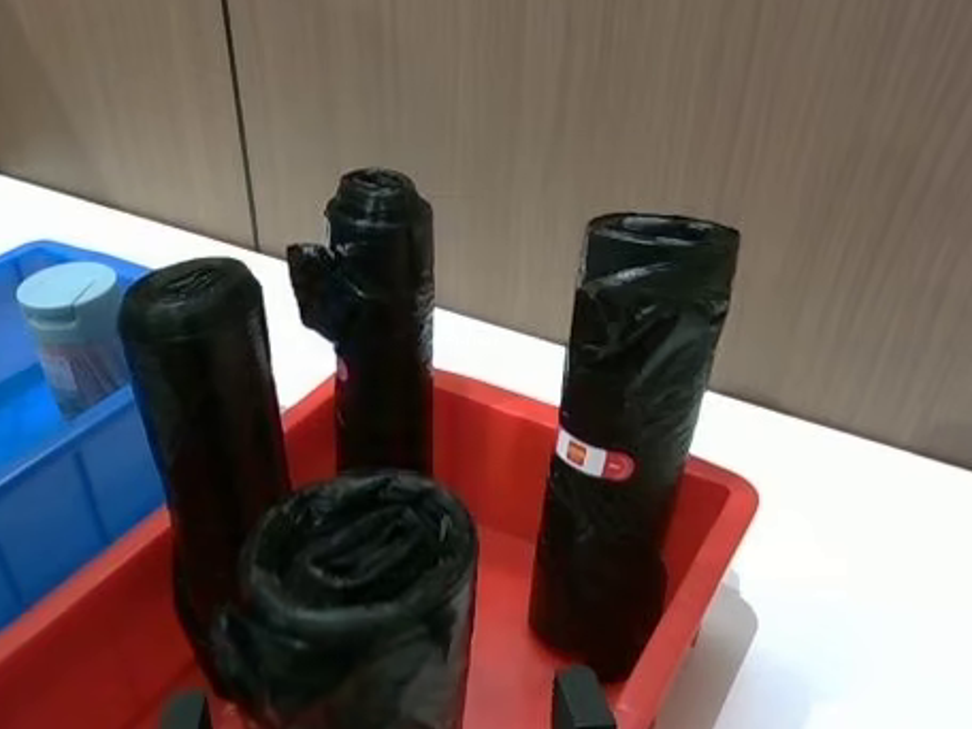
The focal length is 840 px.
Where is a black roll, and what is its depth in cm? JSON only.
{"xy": [653, 295], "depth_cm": 24.2}
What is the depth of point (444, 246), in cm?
52.4
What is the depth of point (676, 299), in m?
0.24
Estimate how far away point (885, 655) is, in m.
0.32
